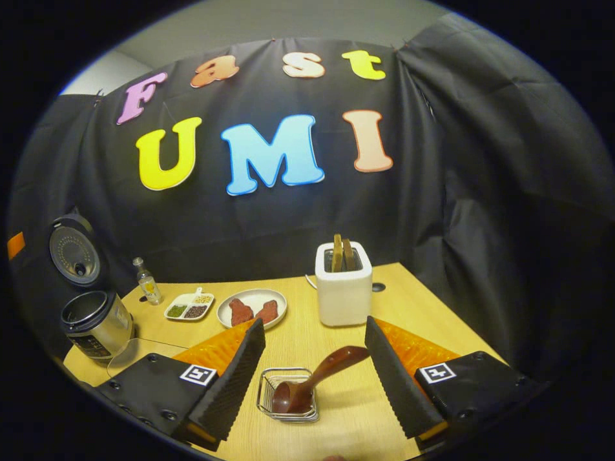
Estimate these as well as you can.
Q: Which has the lower depth value, the point at (232, 352) or the point at (294, 267)? Return JSON.
A: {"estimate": "point at (232, 352)"}
Q: What's the depth of the point at (294, 81) in this frame? In meters, please. No need to be exact. Return JSON.
A: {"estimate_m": 0.67}
Q: Estimate how far from the lens the point at (272, 218) is. In meters, please. No need to be exact. Return JSON.
A: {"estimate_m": 0.78}
Q: What is the distance between the camera and the point at (215, 269)? In meters, please. No need to be exact. Return JSON.
A: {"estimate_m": 0.80}
Q: Next, the distance between the point at (215, 269) and the point at (294, 267). In meters, please. No need to be exact. Return JSON.
A: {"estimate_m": 0.34}
Q: How much distance separates the camera from the point at (327, 110)? In meters, please. No need to be exact. Return JSON.
A: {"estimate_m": 0.71}
Q: How far back from the lens is the point at (336, 112)? In meters, please. No need to be exact. Return JSON.
A: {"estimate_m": 0.71}
